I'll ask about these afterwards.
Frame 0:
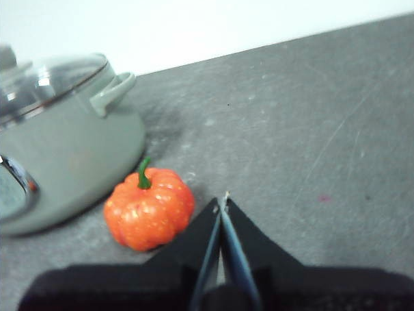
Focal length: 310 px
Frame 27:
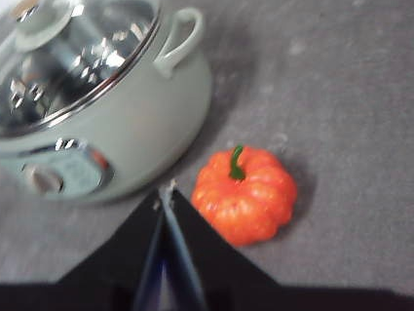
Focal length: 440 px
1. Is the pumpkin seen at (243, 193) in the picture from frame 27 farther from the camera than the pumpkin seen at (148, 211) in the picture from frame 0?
Yes.
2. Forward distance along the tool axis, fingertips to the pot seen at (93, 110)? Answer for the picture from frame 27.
Approximately 9.1 in.
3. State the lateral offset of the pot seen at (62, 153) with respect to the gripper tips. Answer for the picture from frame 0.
Left 6.5 in.
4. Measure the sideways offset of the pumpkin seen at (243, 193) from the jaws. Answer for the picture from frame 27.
Right 2.4 in.
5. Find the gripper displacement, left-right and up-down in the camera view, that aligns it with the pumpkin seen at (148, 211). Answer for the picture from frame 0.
Left 2.5 in, down 3.2 in.
